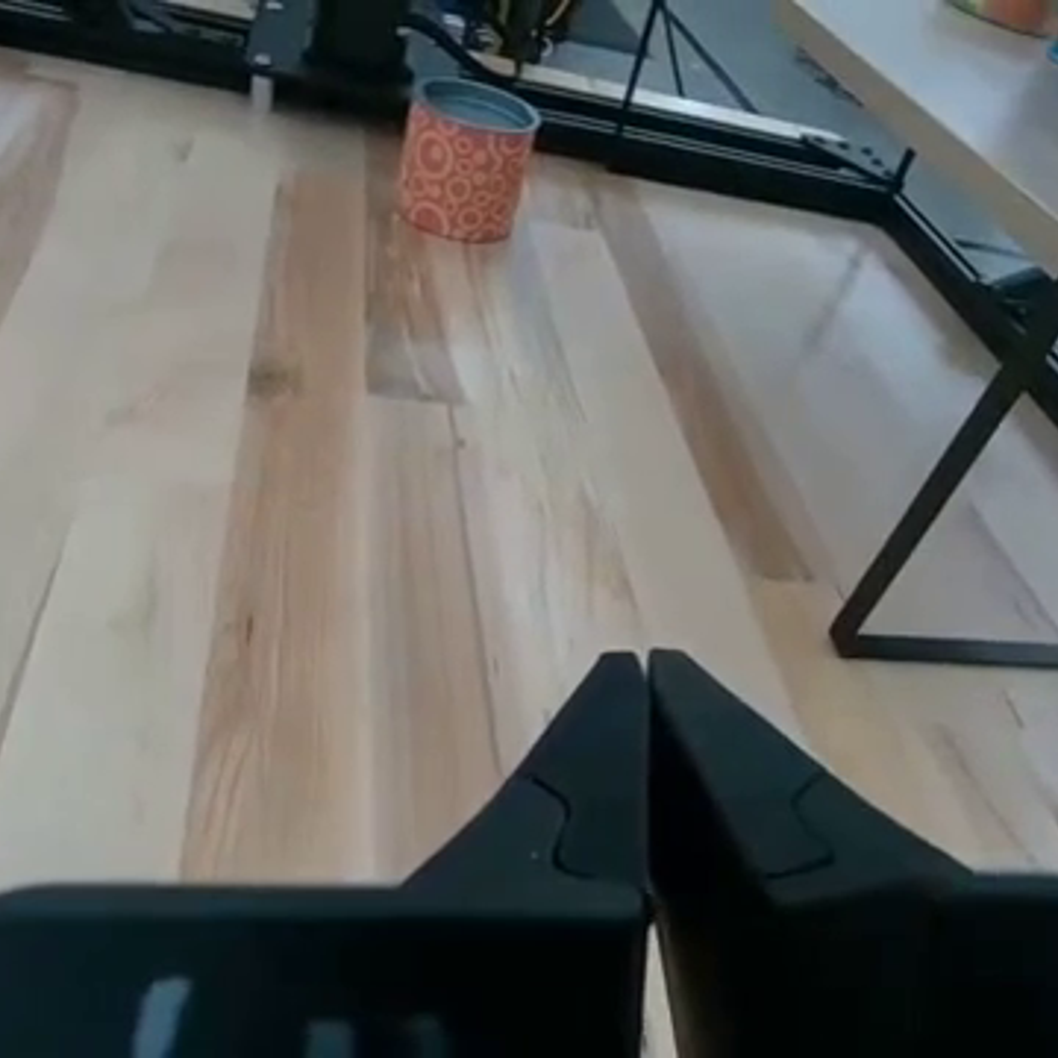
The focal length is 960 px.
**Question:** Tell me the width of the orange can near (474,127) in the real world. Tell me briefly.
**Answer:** Edge to edge, the orange can near (474,127) spans 6.1 cm.

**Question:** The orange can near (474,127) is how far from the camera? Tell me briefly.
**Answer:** From where the picture was taken, the orange can near (474,127) is about 44.4 cm away.

